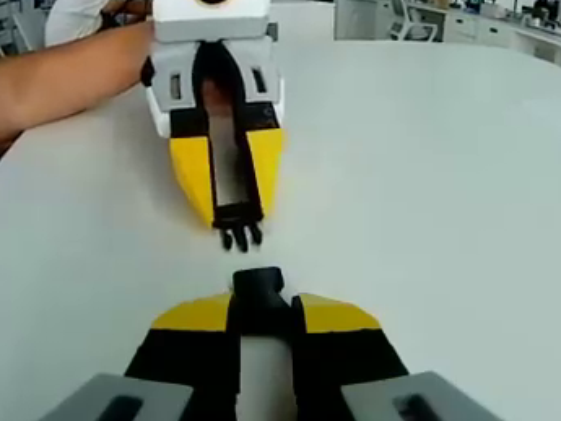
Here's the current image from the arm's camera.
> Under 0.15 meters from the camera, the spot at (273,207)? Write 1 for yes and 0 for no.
0
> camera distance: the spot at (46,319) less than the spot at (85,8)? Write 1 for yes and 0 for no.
1
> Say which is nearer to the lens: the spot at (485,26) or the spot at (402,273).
spot at (402,273)
